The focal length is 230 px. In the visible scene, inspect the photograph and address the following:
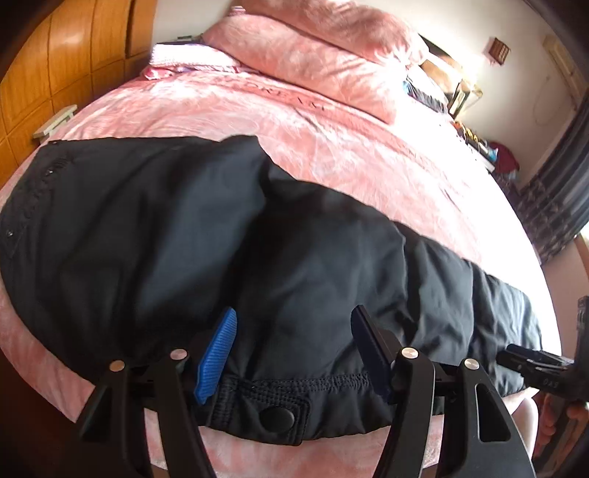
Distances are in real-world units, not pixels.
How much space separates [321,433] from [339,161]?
12.96 inches

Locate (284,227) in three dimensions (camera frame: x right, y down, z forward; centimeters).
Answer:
(-0.7, -1.8, 17.1)

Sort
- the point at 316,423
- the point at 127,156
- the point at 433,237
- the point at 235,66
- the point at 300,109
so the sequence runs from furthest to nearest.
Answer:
1. the point at 235,66
2. the point at 300,109
3. the point at 433,237
4. the point at 127,156
5. the point at 316,423

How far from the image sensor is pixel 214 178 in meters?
0.158

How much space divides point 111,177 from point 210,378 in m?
0.169

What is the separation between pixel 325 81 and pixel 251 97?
0.765 feet

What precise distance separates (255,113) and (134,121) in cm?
21.6

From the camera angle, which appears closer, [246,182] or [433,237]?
[246,182]

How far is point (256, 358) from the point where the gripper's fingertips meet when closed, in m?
0.036

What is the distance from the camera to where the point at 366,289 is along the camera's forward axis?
163mm

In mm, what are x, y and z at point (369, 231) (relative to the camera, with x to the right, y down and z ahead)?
(63, -16, 185)

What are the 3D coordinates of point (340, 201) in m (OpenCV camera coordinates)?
(0.042, -0.044, 0.200)

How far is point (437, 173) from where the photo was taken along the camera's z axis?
1.480 ft

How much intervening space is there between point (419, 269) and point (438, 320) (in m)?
0.050

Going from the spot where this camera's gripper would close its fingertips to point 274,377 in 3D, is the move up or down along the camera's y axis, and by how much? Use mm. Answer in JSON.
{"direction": "down", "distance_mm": 36}

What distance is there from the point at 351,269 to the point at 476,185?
0.734m

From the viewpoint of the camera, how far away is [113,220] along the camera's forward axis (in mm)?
121

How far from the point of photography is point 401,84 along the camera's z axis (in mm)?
501

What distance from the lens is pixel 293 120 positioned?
37.0 cm

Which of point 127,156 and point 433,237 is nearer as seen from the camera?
point 127,156

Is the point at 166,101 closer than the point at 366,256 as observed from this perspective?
No

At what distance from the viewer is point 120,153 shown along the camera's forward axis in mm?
150

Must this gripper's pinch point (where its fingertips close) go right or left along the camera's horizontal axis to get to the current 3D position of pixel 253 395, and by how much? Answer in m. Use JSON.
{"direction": "left", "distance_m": 0.022}

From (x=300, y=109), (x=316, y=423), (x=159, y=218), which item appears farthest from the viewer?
(x=300, y=109)

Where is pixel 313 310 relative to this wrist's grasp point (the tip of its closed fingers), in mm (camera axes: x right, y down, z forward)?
(12, 3, 8)

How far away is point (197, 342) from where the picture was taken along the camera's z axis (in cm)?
8.1

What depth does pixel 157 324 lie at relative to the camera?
109 mm
